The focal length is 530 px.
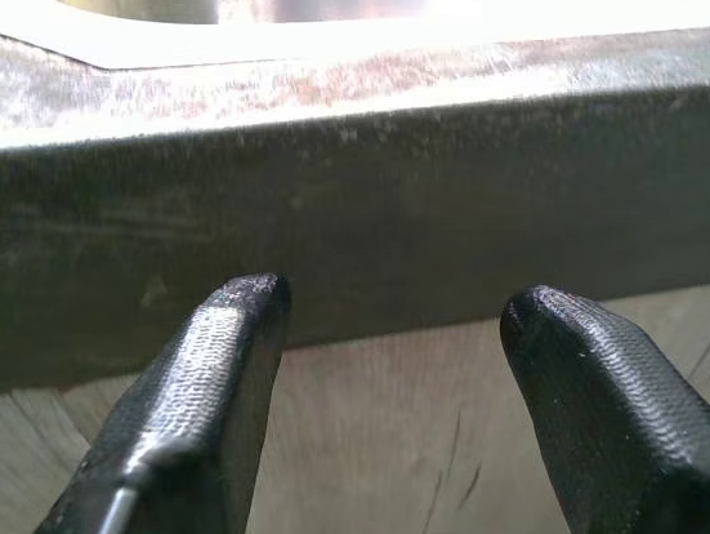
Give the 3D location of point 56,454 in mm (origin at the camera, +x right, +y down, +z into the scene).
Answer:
(-123, 77, 220)

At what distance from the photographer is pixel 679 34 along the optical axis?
145 mm

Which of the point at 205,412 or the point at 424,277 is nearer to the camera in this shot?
the point at 205,412

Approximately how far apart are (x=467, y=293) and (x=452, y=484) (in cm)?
21.5

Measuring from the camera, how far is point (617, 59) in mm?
132

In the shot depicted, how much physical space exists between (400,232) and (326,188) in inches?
0.94

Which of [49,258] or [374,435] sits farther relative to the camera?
[374,435]

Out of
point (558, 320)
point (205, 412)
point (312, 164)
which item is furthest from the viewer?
point (312, 164)

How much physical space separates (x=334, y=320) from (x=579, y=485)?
8.5cm

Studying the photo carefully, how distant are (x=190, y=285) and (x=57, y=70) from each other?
6.0 cm

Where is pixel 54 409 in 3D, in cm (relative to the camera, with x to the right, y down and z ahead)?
(-11.0, 5.2, 19.5)

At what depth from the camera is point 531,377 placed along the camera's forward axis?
9.3 cm

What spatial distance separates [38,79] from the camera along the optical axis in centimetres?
12.0

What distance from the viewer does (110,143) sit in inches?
3.98

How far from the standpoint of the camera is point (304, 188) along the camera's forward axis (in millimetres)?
115

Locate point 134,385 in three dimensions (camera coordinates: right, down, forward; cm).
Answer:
(-2.8, 1.5, 6.9)

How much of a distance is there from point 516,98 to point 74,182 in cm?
9.4

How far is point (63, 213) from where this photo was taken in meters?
0.11

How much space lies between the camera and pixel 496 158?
119mm

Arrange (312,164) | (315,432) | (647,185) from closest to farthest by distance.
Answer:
(312,164)
(647,185)
(315,432)

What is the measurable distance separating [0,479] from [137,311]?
15.5 centimetres

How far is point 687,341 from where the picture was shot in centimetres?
24.6

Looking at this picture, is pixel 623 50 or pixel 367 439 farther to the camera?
pixel 367 439
